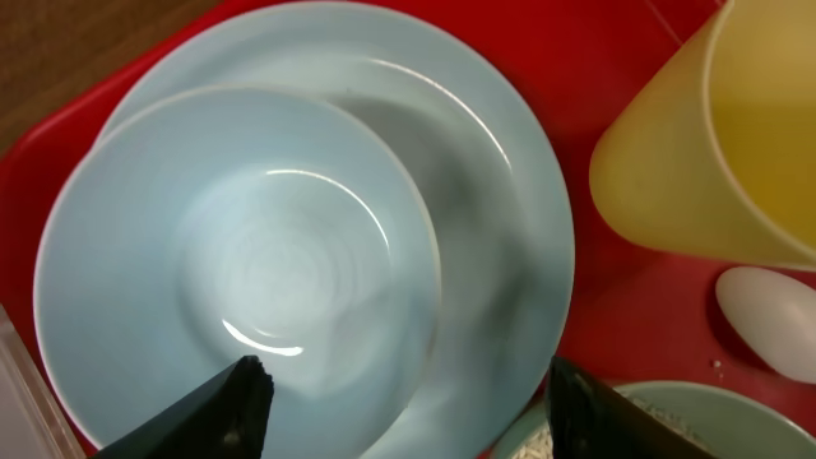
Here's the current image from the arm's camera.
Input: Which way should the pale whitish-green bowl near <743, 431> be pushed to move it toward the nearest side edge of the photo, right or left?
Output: right
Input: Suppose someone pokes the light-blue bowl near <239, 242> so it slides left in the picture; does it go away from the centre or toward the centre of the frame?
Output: away from the centre
